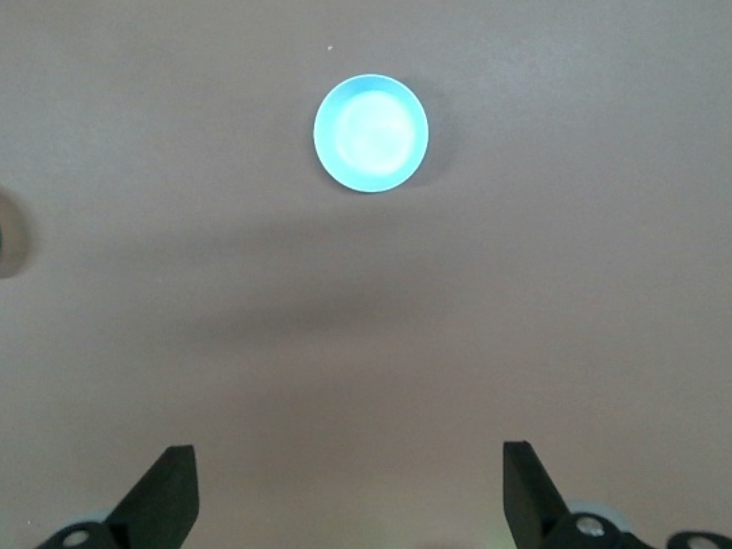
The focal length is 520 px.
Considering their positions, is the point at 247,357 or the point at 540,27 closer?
the point at 540,27

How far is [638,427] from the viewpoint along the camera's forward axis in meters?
0.62

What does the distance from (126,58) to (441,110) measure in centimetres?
35.8

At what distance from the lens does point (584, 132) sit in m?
0.55

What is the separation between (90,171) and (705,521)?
87.1 cm

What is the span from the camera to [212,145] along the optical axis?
0.60 m

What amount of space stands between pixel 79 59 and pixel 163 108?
4.26 inches

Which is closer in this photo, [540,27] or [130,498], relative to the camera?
[130,498]

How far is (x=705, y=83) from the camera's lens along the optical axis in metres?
0.52

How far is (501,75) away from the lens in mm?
546

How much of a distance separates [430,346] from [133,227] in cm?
38.5

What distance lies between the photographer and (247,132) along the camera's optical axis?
0.59 metres

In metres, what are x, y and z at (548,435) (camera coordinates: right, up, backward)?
(0.226, -0.199, -0.637)

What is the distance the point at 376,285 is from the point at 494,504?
0.33m

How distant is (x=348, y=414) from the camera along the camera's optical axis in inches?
25.87

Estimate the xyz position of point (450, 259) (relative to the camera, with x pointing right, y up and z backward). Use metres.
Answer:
(0.098, 0.017, -0.600)

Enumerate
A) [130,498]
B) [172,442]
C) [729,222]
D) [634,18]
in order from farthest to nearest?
[172,442] → [729,222] → [634,18] → [130,498]

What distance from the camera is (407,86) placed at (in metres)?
0.56

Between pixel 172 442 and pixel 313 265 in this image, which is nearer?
pixel 313 265

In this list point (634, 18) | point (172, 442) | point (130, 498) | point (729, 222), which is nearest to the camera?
point (130, 498)

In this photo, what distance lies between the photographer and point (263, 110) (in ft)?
1.91

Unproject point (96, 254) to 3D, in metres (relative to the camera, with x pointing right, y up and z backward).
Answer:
(-0.330, 0.025, -0.645)

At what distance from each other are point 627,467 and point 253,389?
478mm
